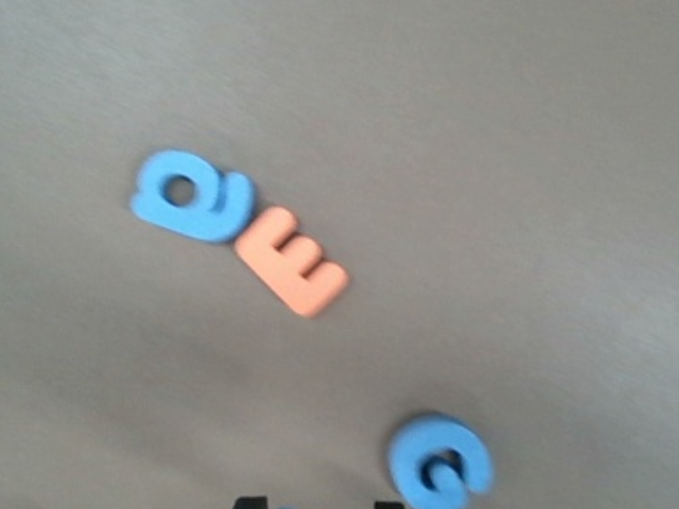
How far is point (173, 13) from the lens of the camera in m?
0.21

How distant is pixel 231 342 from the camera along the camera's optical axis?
0.725 ft

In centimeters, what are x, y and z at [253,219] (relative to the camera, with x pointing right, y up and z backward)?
(-2.7, 1.1, -21.8)

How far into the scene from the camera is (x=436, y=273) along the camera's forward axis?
0.729 ft

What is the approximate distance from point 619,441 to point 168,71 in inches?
7.58

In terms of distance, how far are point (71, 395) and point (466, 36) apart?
170 mm

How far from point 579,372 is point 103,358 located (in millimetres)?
157

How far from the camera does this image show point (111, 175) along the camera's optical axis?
0.21 m

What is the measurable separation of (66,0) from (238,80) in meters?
0.06

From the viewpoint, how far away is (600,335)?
22.6cm

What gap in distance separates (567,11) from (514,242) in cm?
7.4

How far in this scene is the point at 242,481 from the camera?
0.22 m

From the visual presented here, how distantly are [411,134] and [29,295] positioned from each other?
0.13 metres

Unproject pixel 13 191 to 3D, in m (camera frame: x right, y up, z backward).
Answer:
(-0.100, 0.019, -0.214)

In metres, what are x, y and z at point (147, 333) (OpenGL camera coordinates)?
(-0.061, -0.026, -0.219)

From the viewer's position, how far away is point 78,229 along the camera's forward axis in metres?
0.22

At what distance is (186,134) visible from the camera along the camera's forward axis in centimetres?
21.5

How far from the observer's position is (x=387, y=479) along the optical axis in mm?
227
